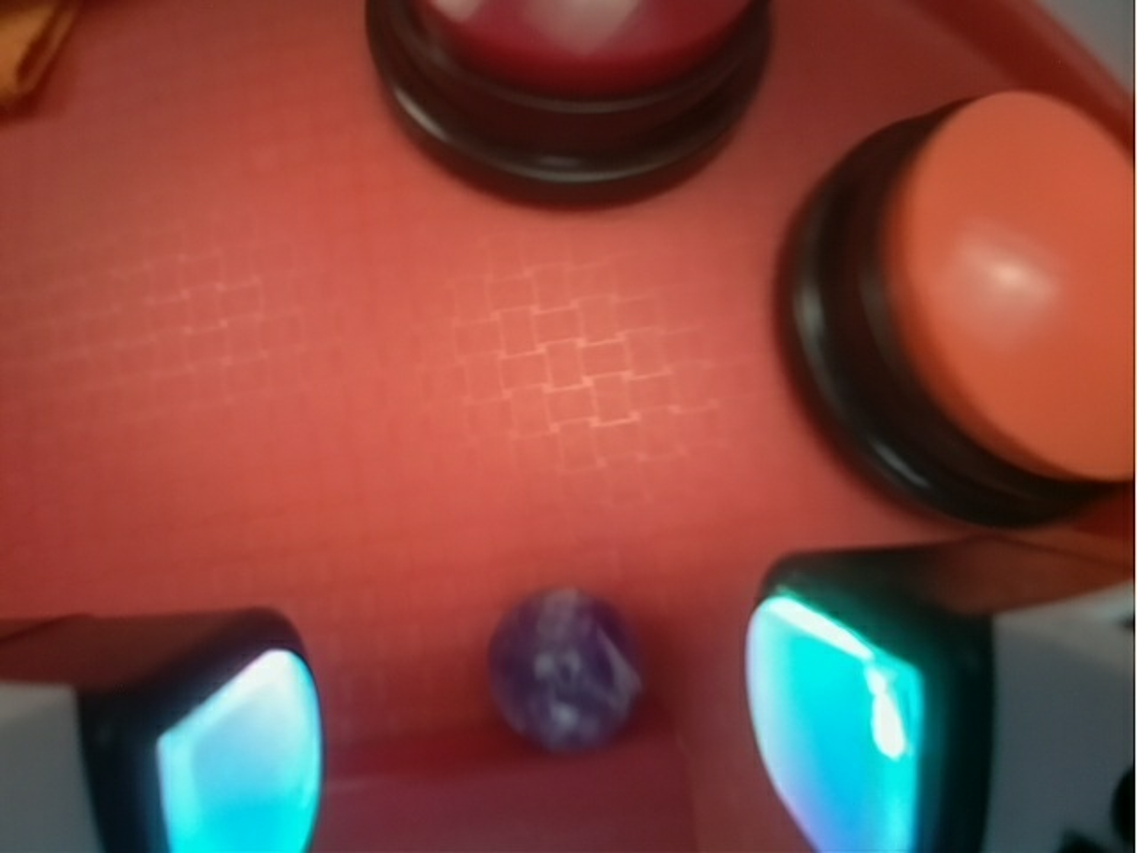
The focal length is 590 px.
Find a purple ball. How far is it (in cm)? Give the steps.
Pixel: (565, 683)
Edges: (555, 591), (574, 748)
Size in pixels = √((574 − 555)² + (748 − 591)²) = 158 px
Physical size ≈ 2.4 cm
Distance = focal length × physical size / size in pixels = 590 × 2.4 / 158 = 9.0 cm
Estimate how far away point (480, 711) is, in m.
0.113
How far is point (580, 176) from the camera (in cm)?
11.6
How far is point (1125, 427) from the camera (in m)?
0.090
